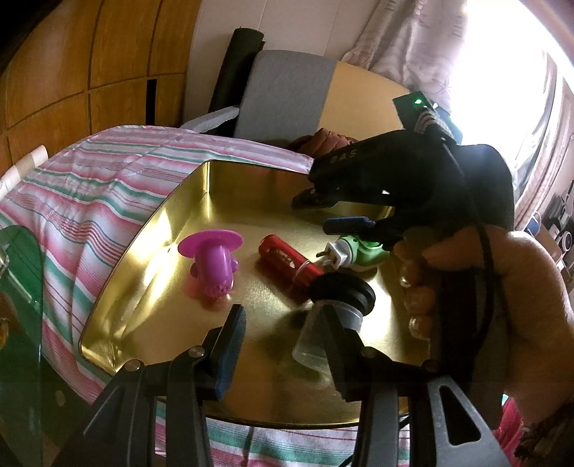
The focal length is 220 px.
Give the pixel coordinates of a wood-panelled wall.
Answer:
[72,72]

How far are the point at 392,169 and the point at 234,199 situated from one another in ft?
0.773

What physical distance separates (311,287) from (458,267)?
111mm

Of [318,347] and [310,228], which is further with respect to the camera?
[310,228]

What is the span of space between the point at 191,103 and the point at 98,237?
4.446ft

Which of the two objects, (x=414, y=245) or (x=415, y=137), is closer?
(x=415, y=137)

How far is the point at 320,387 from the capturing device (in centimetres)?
14.6

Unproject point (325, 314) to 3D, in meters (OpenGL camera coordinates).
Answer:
(0.022, -0.032, -0.108)

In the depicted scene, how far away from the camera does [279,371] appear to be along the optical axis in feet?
0.497

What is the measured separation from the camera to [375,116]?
797 millimetres

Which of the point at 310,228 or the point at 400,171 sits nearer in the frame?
the point at 400,171

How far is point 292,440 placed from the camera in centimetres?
11.2

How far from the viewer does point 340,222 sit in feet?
0.706

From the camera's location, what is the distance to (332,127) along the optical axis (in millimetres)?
861

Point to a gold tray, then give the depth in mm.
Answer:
(251, 200), 304 mm

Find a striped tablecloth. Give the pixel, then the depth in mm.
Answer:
[108,186], 262 mm

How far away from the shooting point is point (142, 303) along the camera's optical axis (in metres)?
0.160

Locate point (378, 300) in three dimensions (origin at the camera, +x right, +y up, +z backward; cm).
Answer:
(10.4, -5.3, -21.9)

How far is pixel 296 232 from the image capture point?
0.272m

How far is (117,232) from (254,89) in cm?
94.5

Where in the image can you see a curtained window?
[429, 54]
